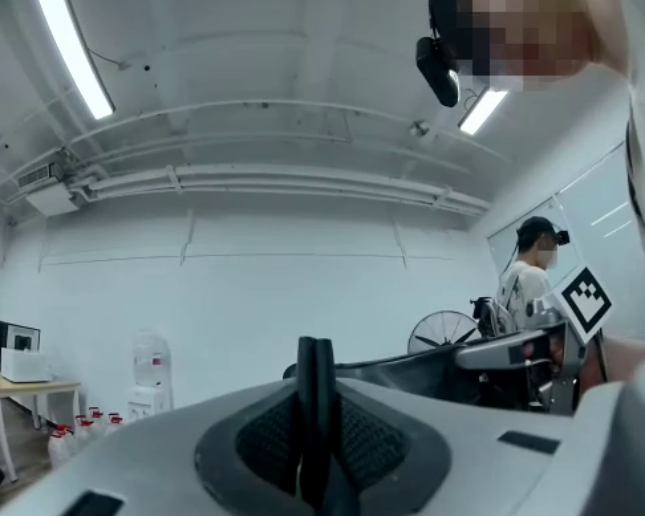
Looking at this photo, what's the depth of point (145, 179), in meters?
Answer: 1.65 meters
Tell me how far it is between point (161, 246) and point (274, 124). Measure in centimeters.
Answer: 215 centimeters
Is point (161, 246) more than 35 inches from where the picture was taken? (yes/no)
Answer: yes
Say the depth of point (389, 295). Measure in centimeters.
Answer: 228 centimeters
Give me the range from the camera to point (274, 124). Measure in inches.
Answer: 97 inches
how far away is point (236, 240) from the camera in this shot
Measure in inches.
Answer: 87 inches
